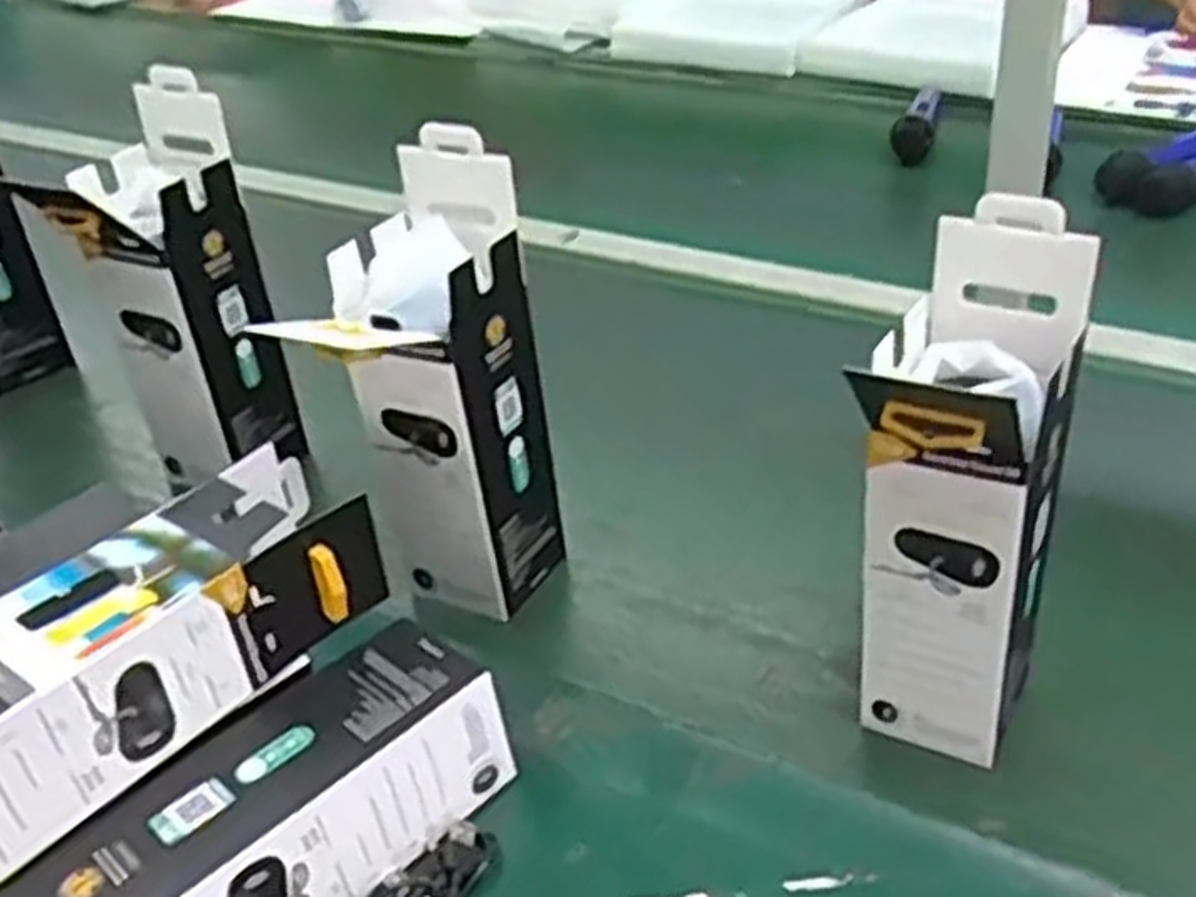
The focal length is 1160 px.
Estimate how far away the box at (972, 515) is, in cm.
56.3
